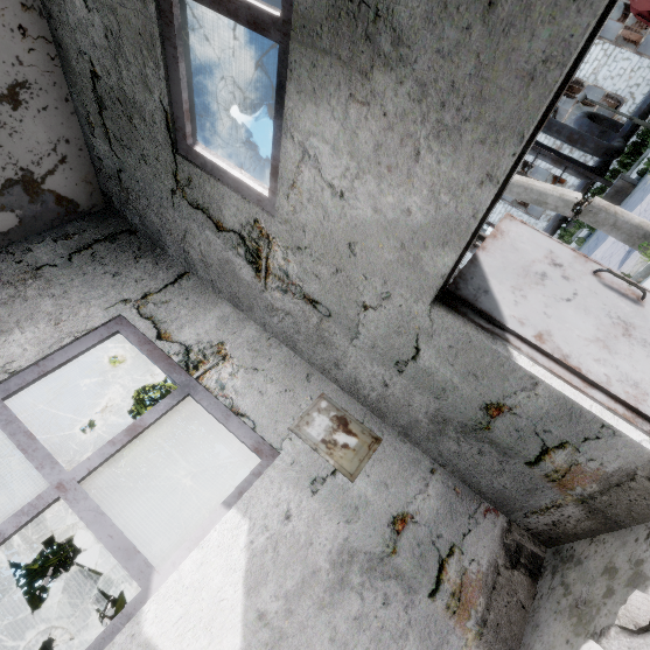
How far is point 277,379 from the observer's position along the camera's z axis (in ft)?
14.0

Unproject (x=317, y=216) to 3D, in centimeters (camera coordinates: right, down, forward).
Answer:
(-5, -88, 304)

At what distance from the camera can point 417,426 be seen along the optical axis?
3.80 meters

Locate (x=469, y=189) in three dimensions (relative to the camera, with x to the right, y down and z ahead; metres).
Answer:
(0.86, -0.80, 2.16)

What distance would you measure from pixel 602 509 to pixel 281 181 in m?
3.68

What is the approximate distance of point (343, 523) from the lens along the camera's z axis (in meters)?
3.44

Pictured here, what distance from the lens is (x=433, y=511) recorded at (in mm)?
3637

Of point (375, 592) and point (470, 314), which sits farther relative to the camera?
point (375, 592)

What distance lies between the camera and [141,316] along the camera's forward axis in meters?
4.47

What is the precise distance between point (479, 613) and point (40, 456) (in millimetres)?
4077

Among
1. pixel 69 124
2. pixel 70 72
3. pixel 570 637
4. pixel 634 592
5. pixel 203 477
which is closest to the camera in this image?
pixel 634 592

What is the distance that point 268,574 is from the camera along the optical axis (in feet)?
10.2

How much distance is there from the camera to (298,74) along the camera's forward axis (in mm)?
2446

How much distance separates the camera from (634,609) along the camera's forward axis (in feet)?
7.34

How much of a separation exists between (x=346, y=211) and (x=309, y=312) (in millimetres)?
1291

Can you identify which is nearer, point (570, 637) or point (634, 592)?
point (634, 592)

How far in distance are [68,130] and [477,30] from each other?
4.82 m

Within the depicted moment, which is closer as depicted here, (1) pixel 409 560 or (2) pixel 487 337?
(2) pixel 487 337

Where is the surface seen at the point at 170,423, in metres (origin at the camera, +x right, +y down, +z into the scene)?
(-3.48, 2.23, 8.67)

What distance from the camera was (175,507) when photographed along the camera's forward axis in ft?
29.9

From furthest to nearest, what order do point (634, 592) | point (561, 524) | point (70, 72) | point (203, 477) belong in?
point (203, 477)
point (70, 72)
point (561, 524)
point (634, 592)

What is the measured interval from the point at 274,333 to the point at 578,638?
3.76 meters

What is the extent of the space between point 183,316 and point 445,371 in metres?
3.12
